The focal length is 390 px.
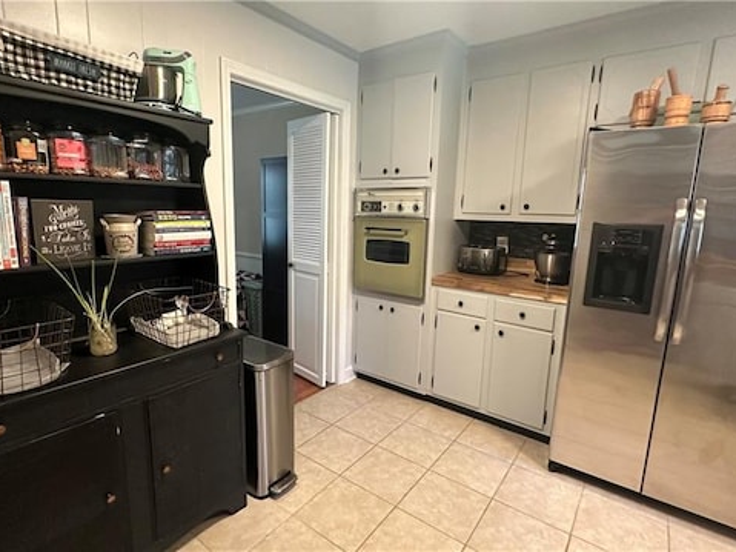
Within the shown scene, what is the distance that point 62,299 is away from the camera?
150 centimetres

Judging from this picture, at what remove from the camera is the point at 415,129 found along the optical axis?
106 inches

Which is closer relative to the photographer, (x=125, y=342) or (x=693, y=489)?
(x=125, y=342)

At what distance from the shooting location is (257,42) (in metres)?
2.12

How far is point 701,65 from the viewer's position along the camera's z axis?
2.13 metres

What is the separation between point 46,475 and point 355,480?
138 cm

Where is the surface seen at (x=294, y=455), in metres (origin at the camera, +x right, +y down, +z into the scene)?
(-0.41, 0.99, 2.12)

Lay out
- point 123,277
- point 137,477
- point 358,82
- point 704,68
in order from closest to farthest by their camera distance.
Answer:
point 137,477, point 123,277, point 704,68, point 358,82

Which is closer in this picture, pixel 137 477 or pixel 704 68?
pixel 137 477

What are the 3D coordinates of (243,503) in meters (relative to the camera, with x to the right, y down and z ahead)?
(-0.59, 1.07, 1.81)

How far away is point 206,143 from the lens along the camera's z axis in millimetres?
1641

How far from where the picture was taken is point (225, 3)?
1.95 meters

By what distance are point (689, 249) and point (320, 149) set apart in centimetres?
220

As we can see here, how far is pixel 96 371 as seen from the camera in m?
1.25

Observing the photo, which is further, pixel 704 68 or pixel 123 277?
pixel 704 68

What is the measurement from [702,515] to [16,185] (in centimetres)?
320

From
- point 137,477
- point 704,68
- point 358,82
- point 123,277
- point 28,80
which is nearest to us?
point 28,80

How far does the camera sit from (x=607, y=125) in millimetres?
2381

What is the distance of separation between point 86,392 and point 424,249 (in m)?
2.06

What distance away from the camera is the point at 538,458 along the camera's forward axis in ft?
7.63

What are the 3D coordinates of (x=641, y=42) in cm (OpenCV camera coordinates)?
(153, -131, 226)

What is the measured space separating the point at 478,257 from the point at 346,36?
1721mm

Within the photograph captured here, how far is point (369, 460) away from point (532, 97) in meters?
2.47
